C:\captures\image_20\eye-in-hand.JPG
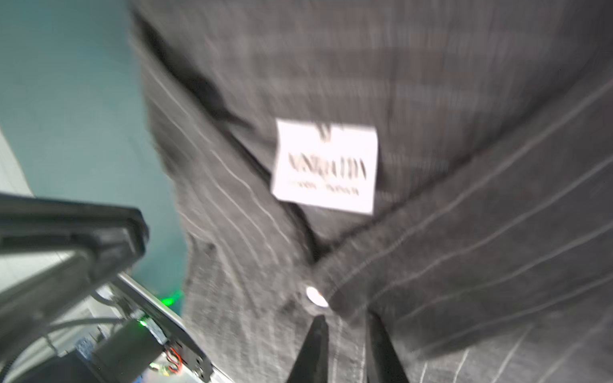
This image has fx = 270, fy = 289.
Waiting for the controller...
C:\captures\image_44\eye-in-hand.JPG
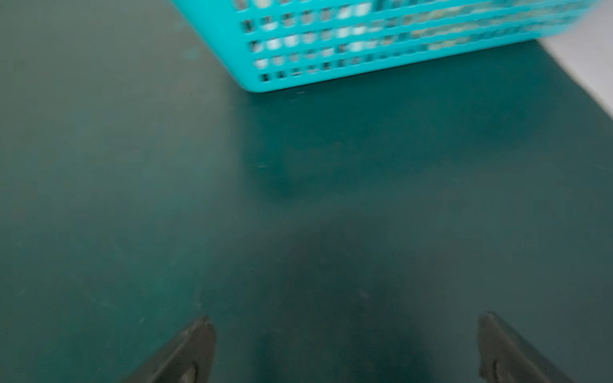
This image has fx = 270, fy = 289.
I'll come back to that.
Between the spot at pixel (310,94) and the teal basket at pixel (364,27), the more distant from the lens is the spot at pixel (310,94).
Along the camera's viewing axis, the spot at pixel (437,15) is 167 mm out.
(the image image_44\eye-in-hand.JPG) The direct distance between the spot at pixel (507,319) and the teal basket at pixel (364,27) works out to 178 mm.
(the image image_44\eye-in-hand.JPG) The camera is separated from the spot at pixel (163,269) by 159 mm.
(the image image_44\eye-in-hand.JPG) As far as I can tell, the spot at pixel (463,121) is 183 mm from the camera.
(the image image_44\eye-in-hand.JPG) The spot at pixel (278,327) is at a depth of 140 mm.
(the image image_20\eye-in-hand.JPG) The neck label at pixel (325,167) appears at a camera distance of 74 mm.
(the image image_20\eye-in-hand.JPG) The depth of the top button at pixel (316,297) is 101 mm.
